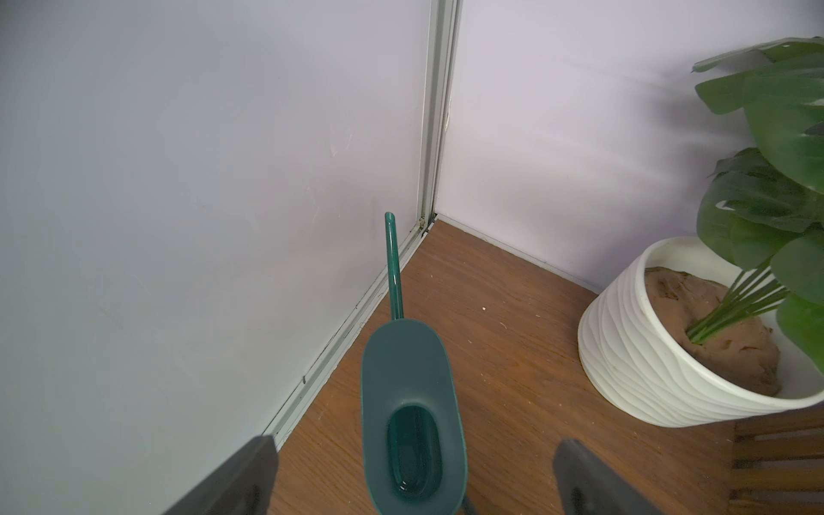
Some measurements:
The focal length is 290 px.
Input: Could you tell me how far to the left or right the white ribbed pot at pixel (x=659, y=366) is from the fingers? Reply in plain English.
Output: To be in line with the white ribbed pot at pixel (x=659, y=366), the fingertips should slide 0.271 m to the right.
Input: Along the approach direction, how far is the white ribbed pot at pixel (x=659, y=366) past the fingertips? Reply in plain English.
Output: In the pointing direction, the distance still to close between the jaws and the white ribbed pot at pixel (x=659, y=366) is 0.179 m.
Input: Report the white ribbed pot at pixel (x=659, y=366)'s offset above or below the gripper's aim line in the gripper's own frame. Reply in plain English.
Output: For the arm to point straight at the white ribbed pot at pixel (x=659, y=366), its up/down shift in the tool frame is 0.136 m down.
